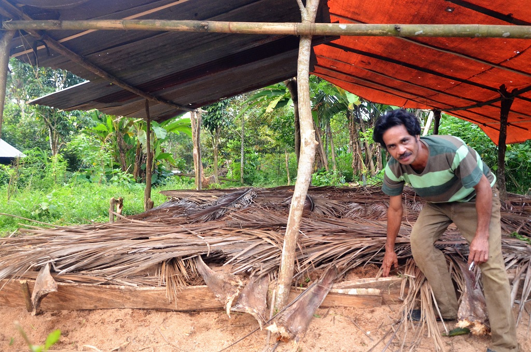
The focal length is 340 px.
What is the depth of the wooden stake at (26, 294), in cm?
235.4
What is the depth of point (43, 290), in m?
2.186
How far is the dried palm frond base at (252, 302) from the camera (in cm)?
212.1
